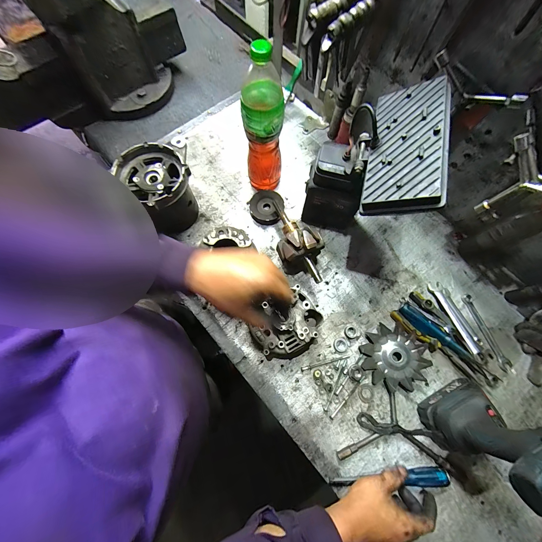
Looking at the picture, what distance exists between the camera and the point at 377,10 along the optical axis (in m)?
0.41

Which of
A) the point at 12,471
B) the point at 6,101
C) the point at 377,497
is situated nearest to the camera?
the point at 12,471

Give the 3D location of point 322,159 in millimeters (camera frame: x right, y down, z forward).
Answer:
(88, -188, 399)

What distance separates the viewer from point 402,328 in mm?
463

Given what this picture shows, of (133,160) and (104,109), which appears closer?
(133,160)

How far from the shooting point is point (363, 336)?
18.91 inches

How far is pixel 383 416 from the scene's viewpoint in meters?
0.44

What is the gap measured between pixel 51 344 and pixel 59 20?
2.253 ft

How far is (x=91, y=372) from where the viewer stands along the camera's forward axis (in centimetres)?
22.8

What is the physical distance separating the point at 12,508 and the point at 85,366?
0.341 feet

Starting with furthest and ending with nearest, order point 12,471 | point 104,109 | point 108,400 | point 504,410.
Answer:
point 104,109
point 504,410
point 108,400
point 12,471

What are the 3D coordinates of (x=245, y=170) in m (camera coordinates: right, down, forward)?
(-0.063, -0.255, 0.598)

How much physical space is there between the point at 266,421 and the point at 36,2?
1.53 m

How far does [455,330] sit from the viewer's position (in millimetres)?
461

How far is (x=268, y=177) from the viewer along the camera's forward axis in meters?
0.54

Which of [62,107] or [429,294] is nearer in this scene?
[429,294]

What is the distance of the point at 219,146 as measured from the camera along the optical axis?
0.62m

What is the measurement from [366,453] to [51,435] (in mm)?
460

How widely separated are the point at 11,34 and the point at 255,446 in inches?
70.66

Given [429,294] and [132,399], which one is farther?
[429,294]

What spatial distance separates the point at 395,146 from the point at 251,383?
465mm

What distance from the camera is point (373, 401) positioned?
0.45 m

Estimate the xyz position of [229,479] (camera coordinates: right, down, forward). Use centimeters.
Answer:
(-18.2, 92.4, 104.8)
